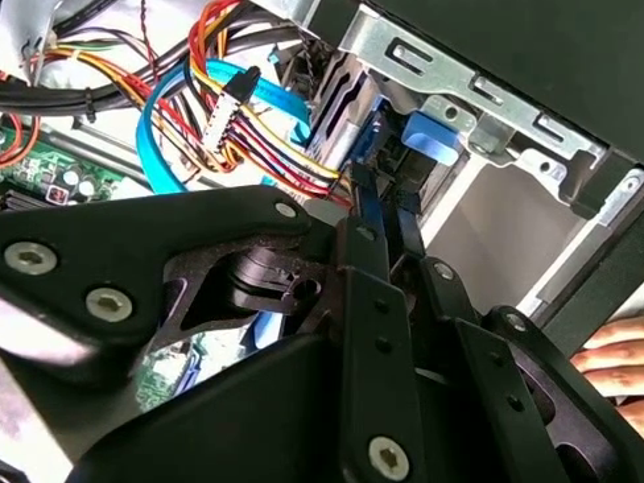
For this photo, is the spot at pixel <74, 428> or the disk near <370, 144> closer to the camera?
spot at pixel <74, 428>
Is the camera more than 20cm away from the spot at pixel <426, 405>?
No.
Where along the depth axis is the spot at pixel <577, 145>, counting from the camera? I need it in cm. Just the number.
14.5
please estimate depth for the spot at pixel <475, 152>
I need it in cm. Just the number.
15.7
